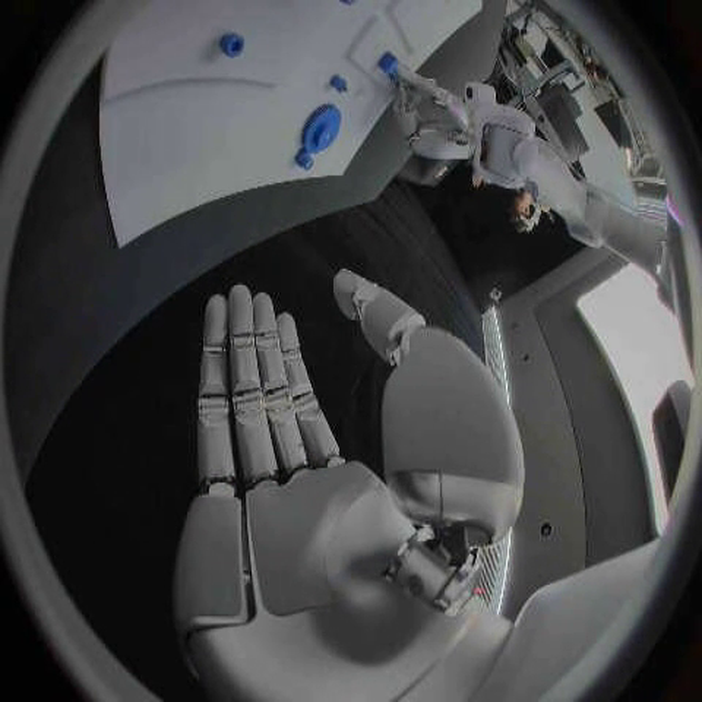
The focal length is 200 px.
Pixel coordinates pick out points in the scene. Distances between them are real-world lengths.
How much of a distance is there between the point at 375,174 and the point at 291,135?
440 mm

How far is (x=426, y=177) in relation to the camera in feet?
4.053

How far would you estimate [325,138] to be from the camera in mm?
193

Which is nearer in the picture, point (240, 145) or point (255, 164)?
point (240, 145)

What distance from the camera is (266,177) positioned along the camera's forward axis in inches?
8.19

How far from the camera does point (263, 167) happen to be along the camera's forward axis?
0.188 metres

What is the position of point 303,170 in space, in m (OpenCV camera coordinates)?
(-0.064, -0.221, 0.253)

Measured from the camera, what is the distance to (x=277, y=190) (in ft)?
0.834

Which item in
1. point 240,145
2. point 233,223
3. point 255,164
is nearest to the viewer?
point 240,145

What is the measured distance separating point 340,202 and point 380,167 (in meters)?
0.164

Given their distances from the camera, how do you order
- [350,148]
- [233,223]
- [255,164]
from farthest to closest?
[350,148], [233,223], [255,164]

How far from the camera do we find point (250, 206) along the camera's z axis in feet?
0.769

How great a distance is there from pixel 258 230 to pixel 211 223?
0.384 feet

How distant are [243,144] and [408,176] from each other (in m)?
1.538

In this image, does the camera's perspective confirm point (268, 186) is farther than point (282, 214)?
No

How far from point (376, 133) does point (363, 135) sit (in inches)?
2.48

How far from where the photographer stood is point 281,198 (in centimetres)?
28.0

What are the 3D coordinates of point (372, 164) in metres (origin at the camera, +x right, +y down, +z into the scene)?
(0.073, -0.395, 0.437)

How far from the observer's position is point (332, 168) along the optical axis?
1.029ft

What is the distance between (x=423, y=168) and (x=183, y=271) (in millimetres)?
1630

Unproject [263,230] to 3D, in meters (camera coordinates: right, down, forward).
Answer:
(-0.146, -0.172, 0.314)

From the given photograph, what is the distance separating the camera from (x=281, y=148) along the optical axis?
0.600 ft
